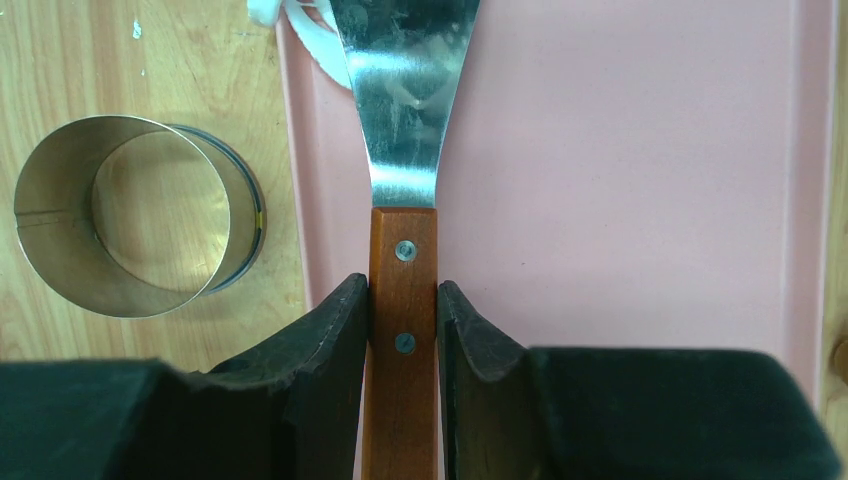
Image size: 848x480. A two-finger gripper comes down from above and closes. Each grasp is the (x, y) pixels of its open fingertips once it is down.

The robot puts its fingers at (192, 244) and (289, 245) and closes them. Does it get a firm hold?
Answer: Yes

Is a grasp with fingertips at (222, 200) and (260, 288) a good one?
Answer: No

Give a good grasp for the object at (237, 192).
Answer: [[211, 216], [284, 216]]

